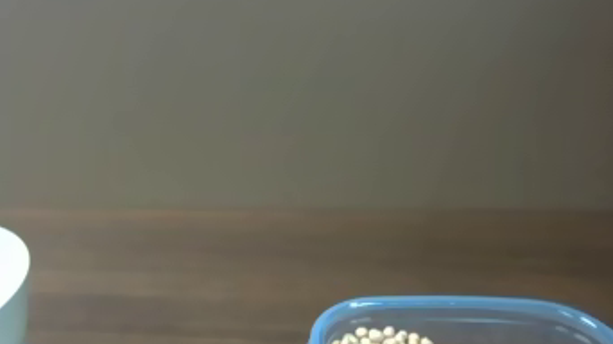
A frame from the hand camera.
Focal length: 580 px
The surface at (436, 31) closer than the surface at (43, 273)? Reply YES or NO.
NO
What's the range from the camera to the surface at (441, 240)?
57.0 cm
From this vantage point, how far off is the surface at (126, 183)?
62.6 cm
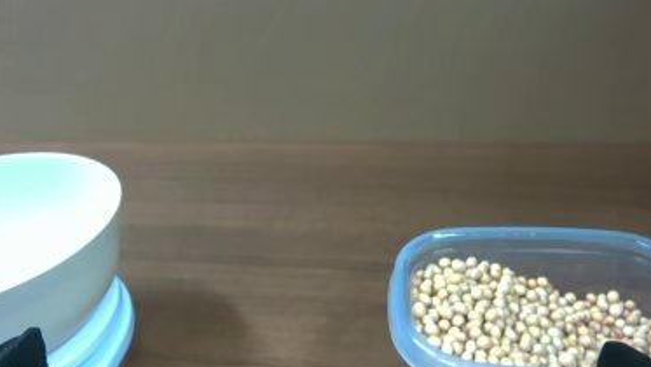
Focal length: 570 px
The surface at (472, 364) closer than the surface at (295, 235)? Reply YES or NO.
YES
What's the range from the camera to the surface at (404, 154)?
60.4 cm
From this vantage point, how far off is the surface at (625, 268)?
32.5 cm
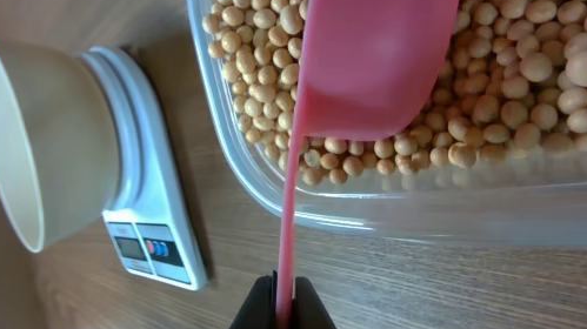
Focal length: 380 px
The surface at (162, 47) closer than the surface at (314, 235)? Reply YES or NO.
NO
What's the range from the camera to the surface at (167, 266)?
33.2 cm
From this vantage point, how far off is the surface at (157, 230)?
32.2 cm
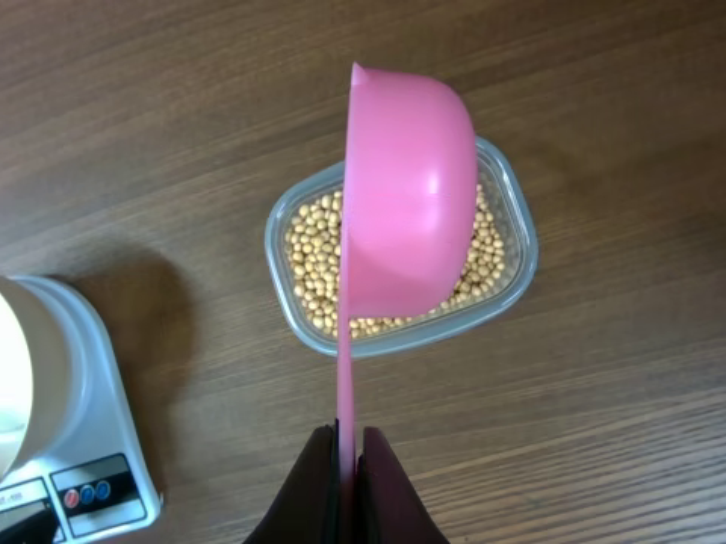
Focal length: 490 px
What's the range from the camera to the surface at (655, 395)?
34.7 cm
From this vantage point, how far off is the surface at (572, 151)?
36.2 cm
